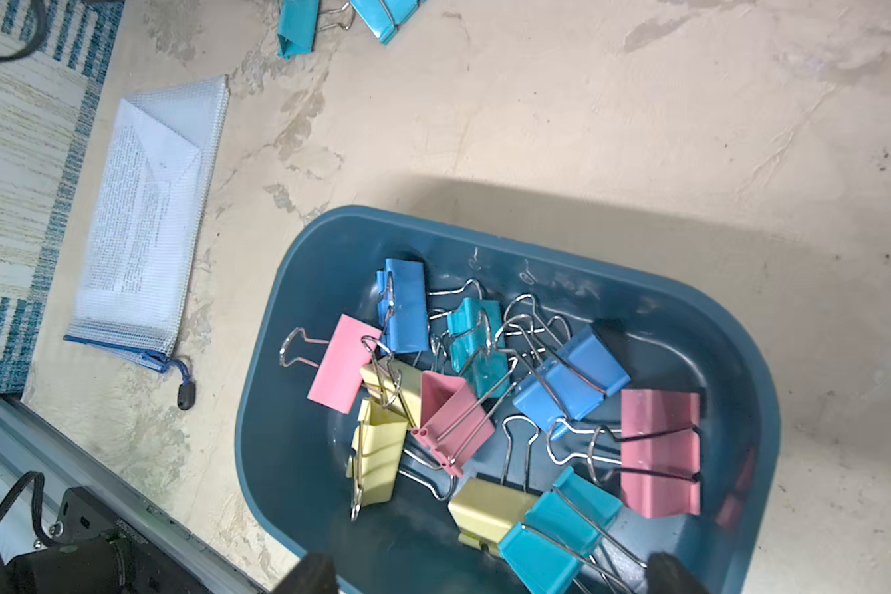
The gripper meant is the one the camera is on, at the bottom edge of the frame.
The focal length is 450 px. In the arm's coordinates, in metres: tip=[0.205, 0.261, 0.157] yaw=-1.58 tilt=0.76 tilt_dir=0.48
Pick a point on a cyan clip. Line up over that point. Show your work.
Cyan clip: at (554, 540)
Where the gripper would land: (600, 497)
Offset right in the image ≈ -0.019 m
Offset up in the image ≈ -0.017 m
Image right, in the arm's axes = (cos(yaw), sin(yaw)) = (cos(-1.58), sin(-1.58)) = (-0.009, -1.000)
Image up, in the arm's axes = (-sin(yaw), cos(yaw)) = (1.000, -0.009)
Move = offset right × image right + offset up × image up = -0.019 × (-0.009, -1.000) + (-0.017) × (1.000, -0.009) = (-0.017, 0.019) m
Target = tip + move = (0.205, 0.261) + (-0.017, 0.019) = (0.188, 0.280) m
Length of the move = √((-0.017)² + 0.019²) = 0.025 m
Lined up before the move (within 0.02 m)? 0.025 ≥ 0.02, so no
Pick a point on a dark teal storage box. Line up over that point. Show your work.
Dark teal storage box: at (736, 360)
Where the gripper would land: (600, 497)
Offset right in the image ≈ 0.057 m
Offset up in the image ≈ 0.053 m
Image right, in the arm's axes = (cos(yaw), sin(yaw)) = (cos(-1.58), sin(-1.58)) = (-0.009, -1.000)
Image up, in the arm's axes = (-sin(yaw), cos(yaw)) = (1.000, -0.009)
Move = offset right × image right + offset up × image up = 0.057 × (-0.009, -1.000) + 0.053 × (1.000, -0.009) = (0.052, -0.057) m
Target = tip + move = (0.205, 0.261) + (0.052, -0.057) = (0.257, 0.204) m
Length of the move = √(0.052² + (-0.057)²) = 0.077 m
Lined up before the move (within 0.02 m)? 0.077 ≥ 0.02, so no
